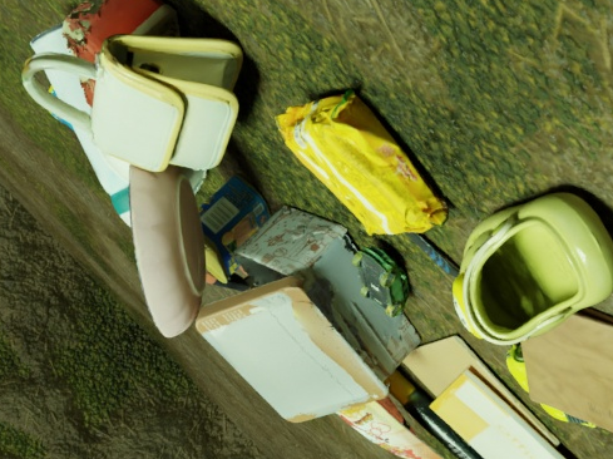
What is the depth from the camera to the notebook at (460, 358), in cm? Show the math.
Edge pixels: (451, 335), (556, 445)
Actual size parallel to the image plane ≈ 15.7 cm
Size in pixels = √((556 - 451)² + (445 - 335)²) = 152 px
Focal length ≈ 1150 px
Depth = focal length · actual size / size in pixels = 1150 · 15.7 / 152 = 118.8 cm
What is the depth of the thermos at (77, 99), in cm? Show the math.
Edge pixels: (44, 32), (130, 225)
Actual size parallel to the image plane ≈ 22.9 cm
Size in pixels = √((130 - 44)² + (225 - 32)²) = 211 px
Depth = focal length · actual size / size in pixels = 1150 · 22.9 / 211 = 124.8 cm
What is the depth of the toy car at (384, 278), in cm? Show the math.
Edge pixels: (386, 251), (386, 314)
Actual size parallel to the image plane ≈ 5.9 cm
Size in pixels = 314 - 251 = 63 px
Depth = focal length · actual size / size in pixels = 1150 · 5.9 / 63 = 107.7 cm
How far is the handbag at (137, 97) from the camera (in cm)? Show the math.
Edge pixels: (29, 95), (238, 103)
Actual size parallel to the image plane ≈ 18.0 cm
Size in pixels = √((238 - 29)² + (103 - 95)²) = 209 px
Depth = focal length · actual size / size in pixels = 1150 · 18.0 / 209 = 99.0 cm
